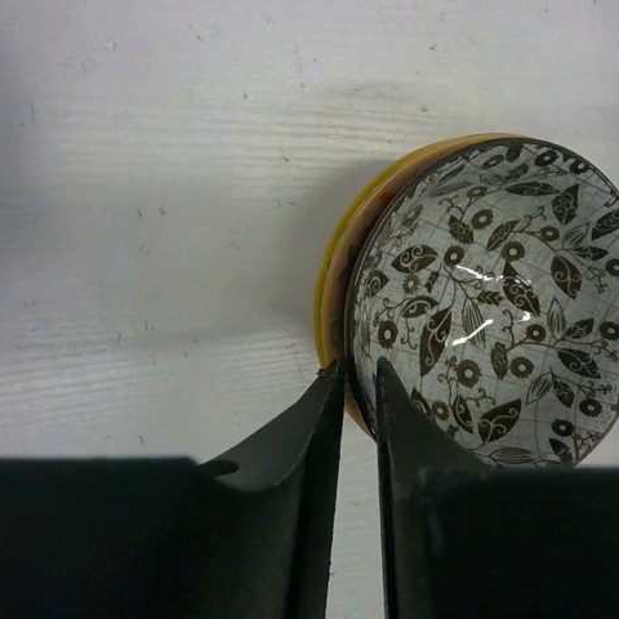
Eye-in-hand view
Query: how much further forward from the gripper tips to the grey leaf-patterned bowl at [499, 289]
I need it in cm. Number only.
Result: 6
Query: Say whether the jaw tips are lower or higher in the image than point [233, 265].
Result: lower
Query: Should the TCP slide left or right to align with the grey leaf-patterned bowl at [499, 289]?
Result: right
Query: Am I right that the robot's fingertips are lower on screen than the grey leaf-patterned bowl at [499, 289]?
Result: yes
